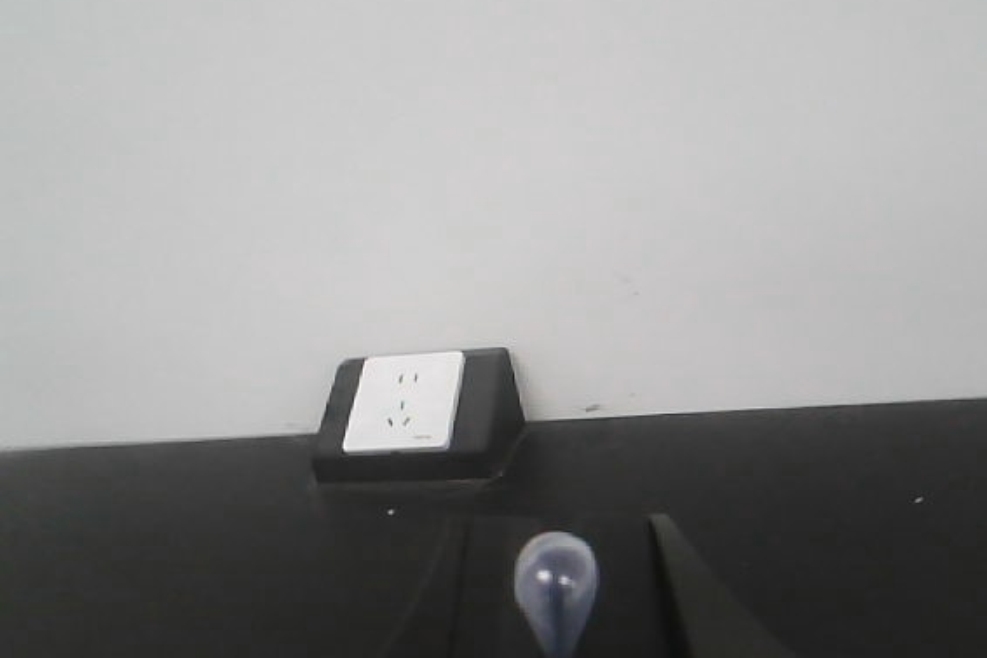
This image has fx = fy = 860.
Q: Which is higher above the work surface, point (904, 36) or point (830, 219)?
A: point (904, 36)
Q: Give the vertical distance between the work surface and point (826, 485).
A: 0.0 cm
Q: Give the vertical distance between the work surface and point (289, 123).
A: 25.6 cm
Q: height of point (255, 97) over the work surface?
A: 27.8 cm
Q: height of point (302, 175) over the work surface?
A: 21.7 cm
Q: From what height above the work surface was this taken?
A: 29.5 cm
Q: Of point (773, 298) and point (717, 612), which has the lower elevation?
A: point (773, 298)
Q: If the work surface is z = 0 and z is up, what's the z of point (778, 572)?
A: 0.0 cm
